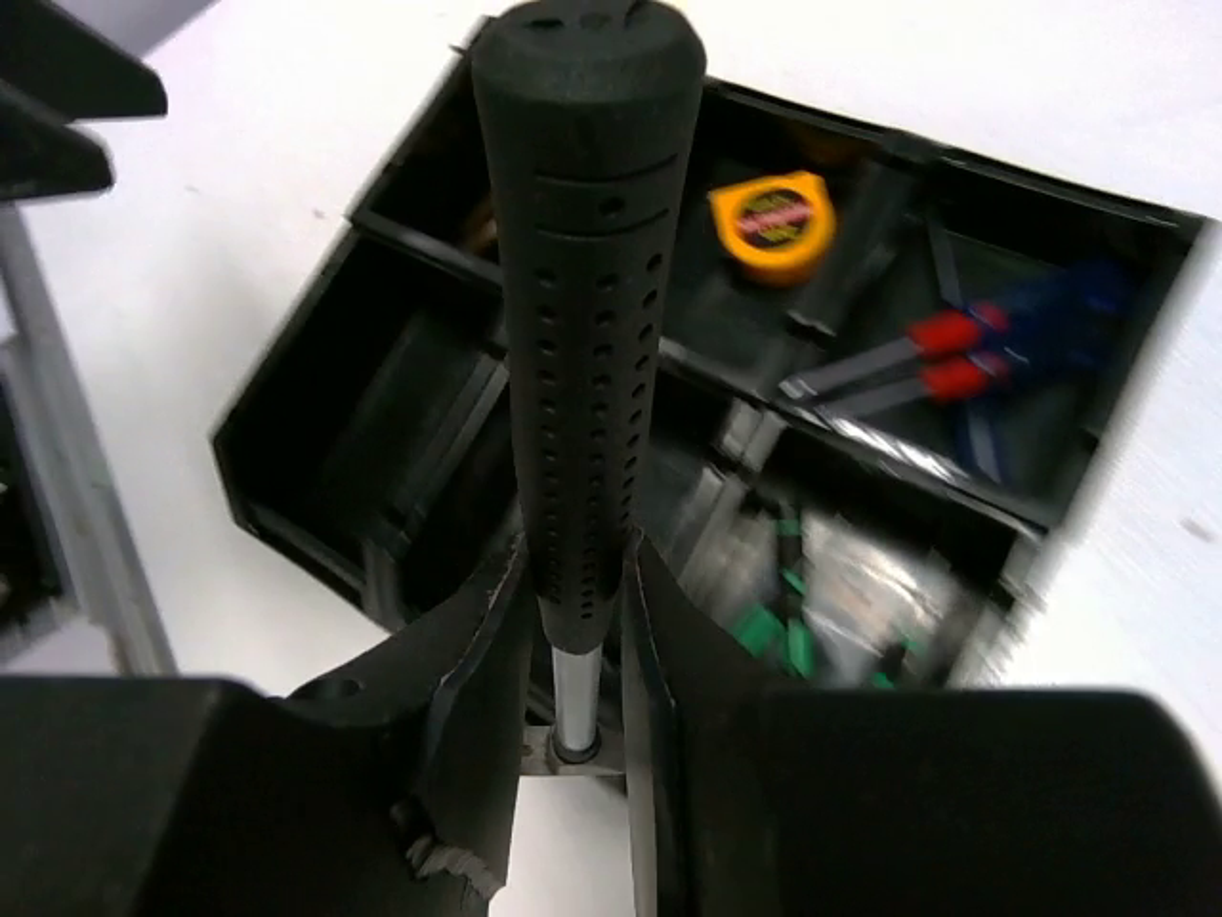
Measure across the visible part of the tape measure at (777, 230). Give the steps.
Actual span ≈ 6.0 cm
Edge pixels: (764, 177), (790, 283)
Apparent span = √((790 - 764)² + (283 - 177)²) = 109 px
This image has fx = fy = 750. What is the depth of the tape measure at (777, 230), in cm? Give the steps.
Depth = focal length · actual span / apparent span = 750 · 6.0 / 109 = 41.3 cm
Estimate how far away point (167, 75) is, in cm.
58.8
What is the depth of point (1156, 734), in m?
0.033
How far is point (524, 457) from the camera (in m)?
0.112
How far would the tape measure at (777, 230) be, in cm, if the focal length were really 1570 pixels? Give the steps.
Depth = focal length · actual span / apparent span = 1570 · 6.0 / 109 = 86.4 cm
